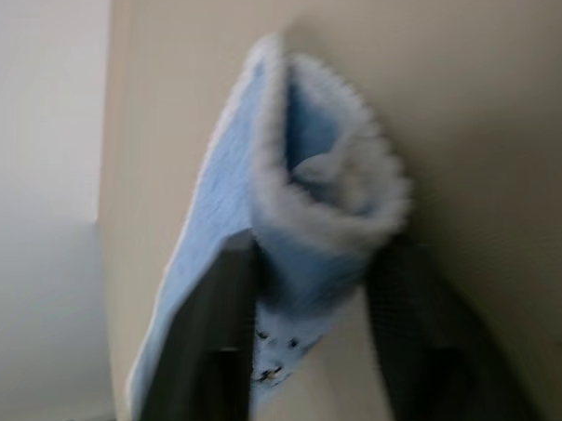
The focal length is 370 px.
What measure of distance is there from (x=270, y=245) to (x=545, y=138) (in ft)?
0.18

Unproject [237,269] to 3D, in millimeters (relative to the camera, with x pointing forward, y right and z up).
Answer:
(71, -8, -11)

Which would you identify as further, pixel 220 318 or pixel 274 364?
pixel 274 364

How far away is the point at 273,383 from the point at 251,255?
0.193 ft

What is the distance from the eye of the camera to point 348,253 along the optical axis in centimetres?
7.0

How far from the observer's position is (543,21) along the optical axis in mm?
64

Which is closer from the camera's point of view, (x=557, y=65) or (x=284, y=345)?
(x=557, y=65)

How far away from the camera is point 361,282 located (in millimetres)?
77

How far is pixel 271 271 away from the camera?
79 mm

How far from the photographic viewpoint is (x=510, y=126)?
2.68 inches

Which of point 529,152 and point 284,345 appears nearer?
point 529,152

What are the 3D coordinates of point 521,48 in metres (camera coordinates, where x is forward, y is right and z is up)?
(0.067, 0.044, 0.029)

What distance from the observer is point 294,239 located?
0.07 m

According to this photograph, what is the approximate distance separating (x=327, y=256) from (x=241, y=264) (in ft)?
0.06

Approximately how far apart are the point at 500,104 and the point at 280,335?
7.1cm

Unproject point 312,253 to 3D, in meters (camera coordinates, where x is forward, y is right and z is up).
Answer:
(0.071, 0.006, -0.008)

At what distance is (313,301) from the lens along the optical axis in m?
0.08

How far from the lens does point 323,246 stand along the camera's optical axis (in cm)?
7.0

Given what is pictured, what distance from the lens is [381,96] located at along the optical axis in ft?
0.28
